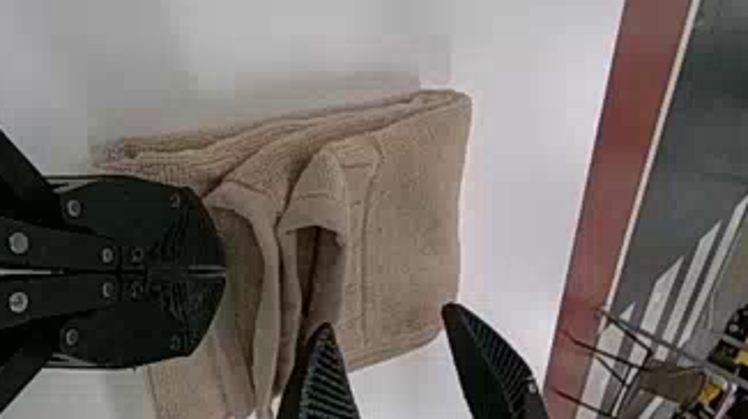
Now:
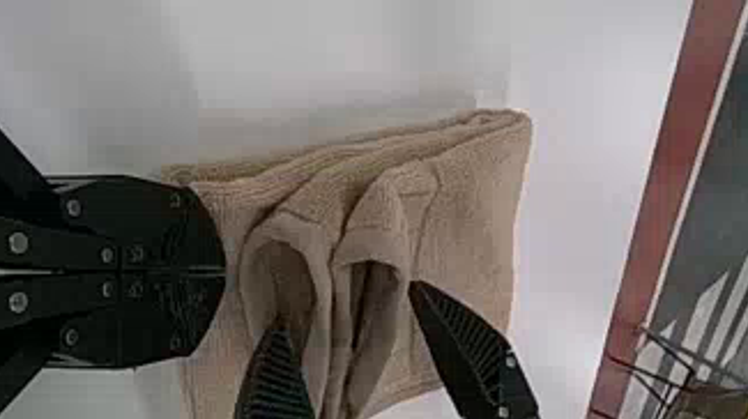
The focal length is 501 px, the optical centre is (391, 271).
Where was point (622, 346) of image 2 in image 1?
[584, 329]
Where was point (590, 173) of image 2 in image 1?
[534, 153]
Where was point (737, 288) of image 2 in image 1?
[691, 272]
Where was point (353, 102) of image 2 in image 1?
[298, 80]
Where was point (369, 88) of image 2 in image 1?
[313, 67]
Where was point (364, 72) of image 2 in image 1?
[308, 51]
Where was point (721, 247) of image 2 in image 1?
[676, 232]
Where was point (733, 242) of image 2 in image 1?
[686, 227]
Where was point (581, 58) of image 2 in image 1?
[520, 42]
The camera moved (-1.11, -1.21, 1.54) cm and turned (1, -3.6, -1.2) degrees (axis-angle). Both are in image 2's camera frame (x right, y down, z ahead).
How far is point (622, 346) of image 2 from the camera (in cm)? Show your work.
Same point in image 1: (584, 329)
Lens distortion: small
With the camera's turn undone = (584, 329) rotated by (-1, 3.6, 1.2) degrees = (620, 344)
Parallax in x = 620 − 622 = -2 px, too small to triangulate
Depth by eye ≈ 339.2 cm
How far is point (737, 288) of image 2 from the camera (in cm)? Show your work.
Same point in image 1: (691, 272)
Lens distortion: small
With the camera's turn undone = (691, 272) rotated by (-1, 3.6, 1.2) degrees = (735, 288)
Parallax in x = 735 − 737 = -2 px, too small to triangulate
Depth by eye ≈ 484.0 cm
